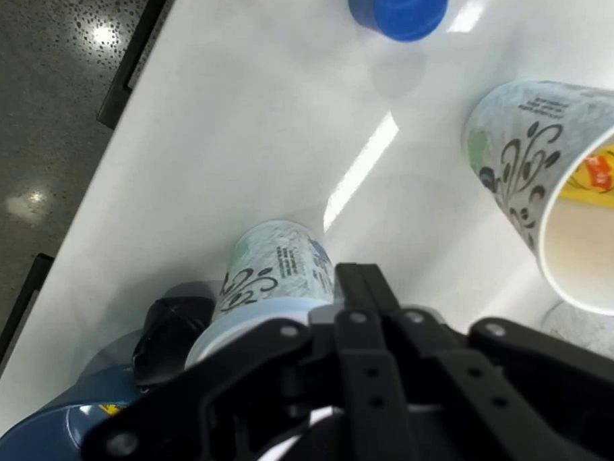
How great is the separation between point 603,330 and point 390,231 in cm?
13.8

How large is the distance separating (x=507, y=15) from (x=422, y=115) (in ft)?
0.203

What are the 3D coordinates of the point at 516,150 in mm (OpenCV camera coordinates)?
(88, -34, 216)

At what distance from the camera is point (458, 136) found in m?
0.284

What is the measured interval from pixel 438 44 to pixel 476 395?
0.700ft

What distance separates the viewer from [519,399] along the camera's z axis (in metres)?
0.093

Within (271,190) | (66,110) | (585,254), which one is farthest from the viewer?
(66,110)

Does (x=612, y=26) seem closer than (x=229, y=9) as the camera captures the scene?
No

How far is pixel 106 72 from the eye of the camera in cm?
100.7

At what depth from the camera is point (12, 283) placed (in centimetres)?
120.2

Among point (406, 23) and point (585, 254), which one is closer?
point (406, 23)

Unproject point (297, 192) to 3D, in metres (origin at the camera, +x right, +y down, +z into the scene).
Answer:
(-0.006, -0.022, 0.291)

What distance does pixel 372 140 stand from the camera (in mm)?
281

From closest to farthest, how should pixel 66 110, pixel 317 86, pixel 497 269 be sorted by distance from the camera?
pixel 317 86
pixel 497 269
pixel 66 110

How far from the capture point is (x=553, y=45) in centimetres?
26.7

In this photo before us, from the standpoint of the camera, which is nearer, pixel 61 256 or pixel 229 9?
pixel 229 9

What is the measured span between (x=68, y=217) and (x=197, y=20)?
1034mm

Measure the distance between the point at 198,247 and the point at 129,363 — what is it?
0.337 feet

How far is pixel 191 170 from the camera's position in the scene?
27.7 cm

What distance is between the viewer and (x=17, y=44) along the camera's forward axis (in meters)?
0.967

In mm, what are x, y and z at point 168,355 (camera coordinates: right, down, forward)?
(-79, 71, 277)

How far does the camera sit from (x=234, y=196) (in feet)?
0.943

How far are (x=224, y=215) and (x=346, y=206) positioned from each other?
0.073 metres
